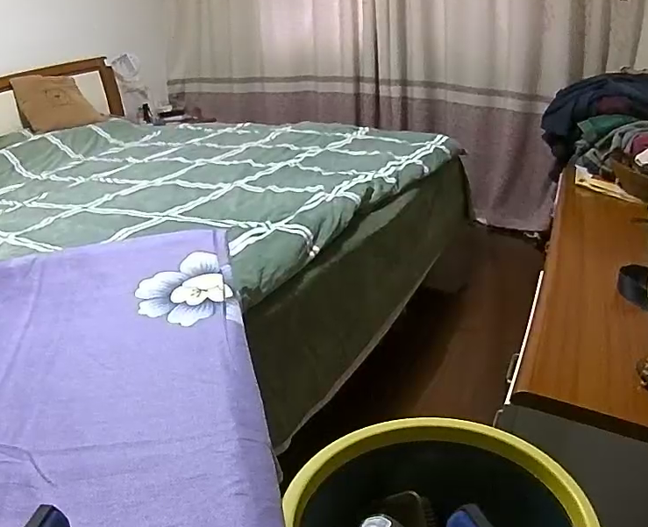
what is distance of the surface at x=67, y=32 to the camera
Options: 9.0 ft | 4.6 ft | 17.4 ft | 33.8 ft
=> 9.0 ft
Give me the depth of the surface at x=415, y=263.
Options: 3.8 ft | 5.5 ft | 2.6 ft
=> 5.5 ft
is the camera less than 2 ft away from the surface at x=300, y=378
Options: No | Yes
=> No
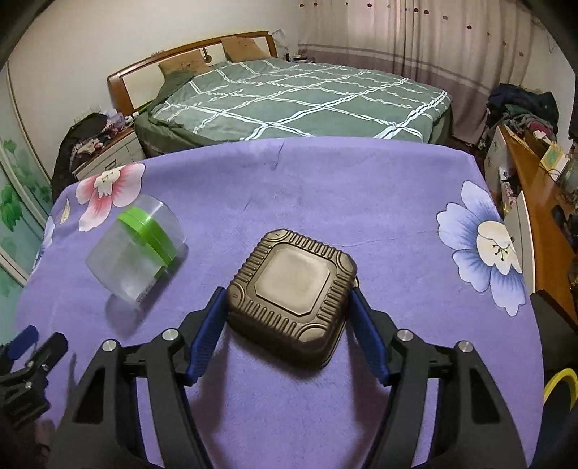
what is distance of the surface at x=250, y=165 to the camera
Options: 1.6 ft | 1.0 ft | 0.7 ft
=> 0.7 ft
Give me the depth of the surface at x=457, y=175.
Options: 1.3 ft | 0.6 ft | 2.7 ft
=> 0.6 ft
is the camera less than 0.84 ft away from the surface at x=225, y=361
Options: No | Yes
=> Yes
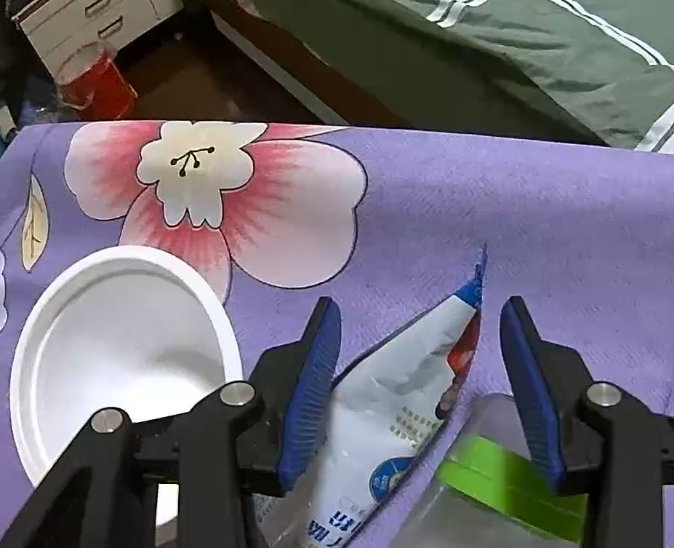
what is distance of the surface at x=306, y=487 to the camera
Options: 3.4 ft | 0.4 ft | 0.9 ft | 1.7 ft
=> 0.4 ft
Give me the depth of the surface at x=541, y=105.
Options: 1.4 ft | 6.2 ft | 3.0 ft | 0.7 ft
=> 1.4 ft
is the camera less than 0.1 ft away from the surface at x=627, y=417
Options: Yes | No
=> No
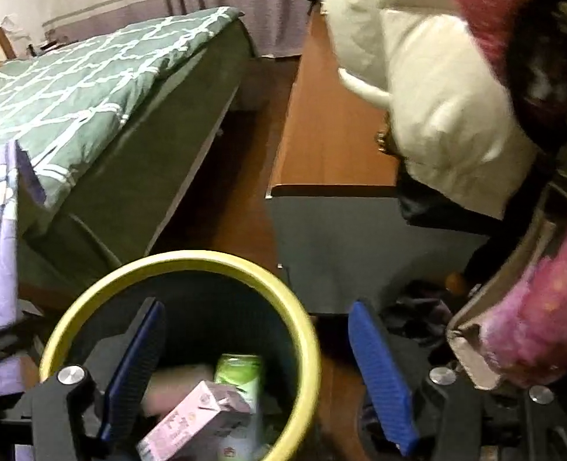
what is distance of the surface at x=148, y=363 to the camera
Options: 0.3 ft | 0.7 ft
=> 0.3 ft
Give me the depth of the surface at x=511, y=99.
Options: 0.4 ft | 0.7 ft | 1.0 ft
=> 0.4 ft
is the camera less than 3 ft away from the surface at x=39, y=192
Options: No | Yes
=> Yes
